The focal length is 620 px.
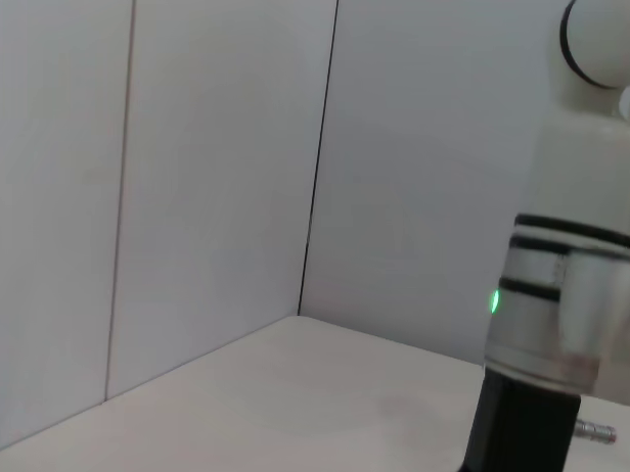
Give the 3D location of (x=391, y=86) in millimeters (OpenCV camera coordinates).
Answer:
(102, -200, 833)

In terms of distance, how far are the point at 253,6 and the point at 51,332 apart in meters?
0.39

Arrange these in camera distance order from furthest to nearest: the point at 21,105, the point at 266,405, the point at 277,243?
1. the point at 277,243
2. the point at 266,405
3. the point at 21,105

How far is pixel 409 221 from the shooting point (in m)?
0.85

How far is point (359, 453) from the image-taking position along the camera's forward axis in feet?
1.81

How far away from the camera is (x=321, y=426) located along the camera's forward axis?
0.59 metres

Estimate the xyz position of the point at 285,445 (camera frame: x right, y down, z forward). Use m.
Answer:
(-0.025, 0.184, 0.547)

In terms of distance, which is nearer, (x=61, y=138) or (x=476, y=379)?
(x=61, y=138)

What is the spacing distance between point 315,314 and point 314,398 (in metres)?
0.27

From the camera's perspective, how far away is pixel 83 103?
0.49 meters

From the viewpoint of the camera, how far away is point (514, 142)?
79.2 centimetres

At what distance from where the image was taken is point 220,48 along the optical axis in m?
0.63

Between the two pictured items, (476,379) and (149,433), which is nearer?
(149,433)

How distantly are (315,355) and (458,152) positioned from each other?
0.32m

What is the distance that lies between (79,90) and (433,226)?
0.50 meters

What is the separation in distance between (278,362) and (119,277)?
23.9cm

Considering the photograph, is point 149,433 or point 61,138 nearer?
point 61,138

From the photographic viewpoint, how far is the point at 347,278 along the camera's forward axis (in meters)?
0.89

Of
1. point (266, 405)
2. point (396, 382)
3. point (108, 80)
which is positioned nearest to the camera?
point (108, 80)

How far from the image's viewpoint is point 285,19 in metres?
0.73

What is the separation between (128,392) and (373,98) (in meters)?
0.49

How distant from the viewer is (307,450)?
0.55m

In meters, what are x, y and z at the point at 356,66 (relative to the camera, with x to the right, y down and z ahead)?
(0.056, -0.229, 0.845)
